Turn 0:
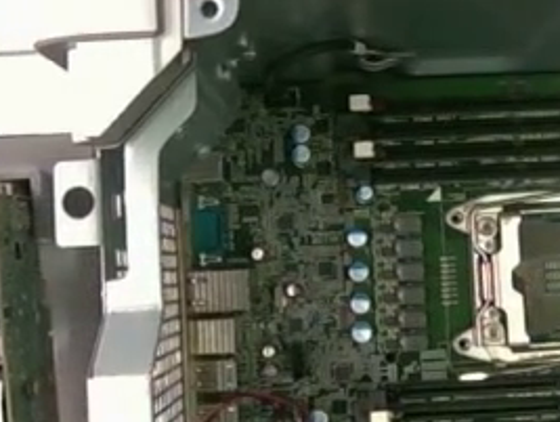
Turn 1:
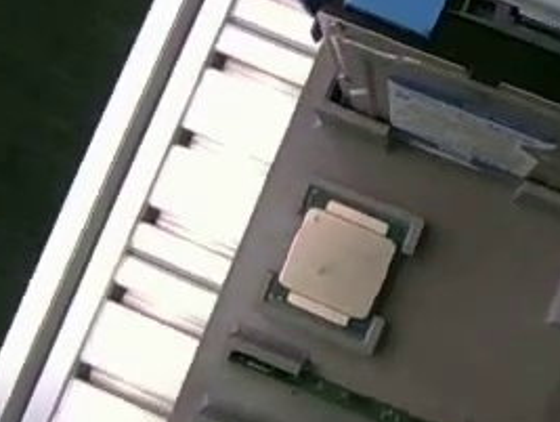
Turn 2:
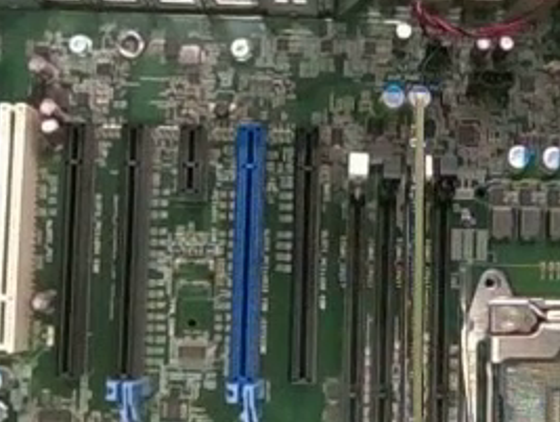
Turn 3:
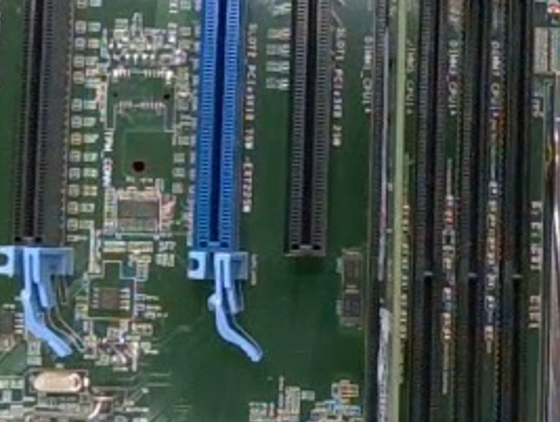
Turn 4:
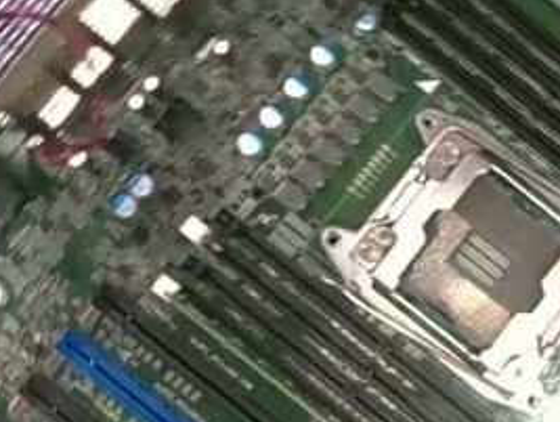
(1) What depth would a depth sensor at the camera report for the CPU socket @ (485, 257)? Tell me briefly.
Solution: Looks like 29.6 centimetres.
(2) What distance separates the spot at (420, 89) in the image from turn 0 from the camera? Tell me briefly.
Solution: Approximately 36.6 centimetres.
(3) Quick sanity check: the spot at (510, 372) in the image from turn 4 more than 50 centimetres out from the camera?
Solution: Nope.
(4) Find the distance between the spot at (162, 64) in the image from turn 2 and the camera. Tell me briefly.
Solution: Its depth is about 31.0 centimetres.
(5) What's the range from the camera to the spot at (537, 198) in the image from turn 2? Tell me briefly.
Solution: Roughly 29.3 centimetres.
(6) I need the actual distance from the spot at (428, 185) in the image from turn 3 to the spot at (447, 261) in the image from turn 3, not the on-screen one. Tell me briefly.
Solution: Roughly 1.8 centimetres in a straight line.
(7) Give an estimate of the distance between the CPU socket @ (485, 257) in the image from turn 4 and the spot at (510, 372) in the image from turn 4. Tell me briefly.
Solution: It's about 4.3 centimetres.
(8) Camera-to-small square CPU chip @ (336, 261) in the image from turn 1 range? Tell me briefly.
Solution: 36.2 centimetres from the camera.
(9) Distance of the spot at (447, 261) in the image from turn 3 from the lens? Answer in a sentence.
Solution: The camera is 19.0 centimetres from the spot at (447, 261) in the image from turn 3.
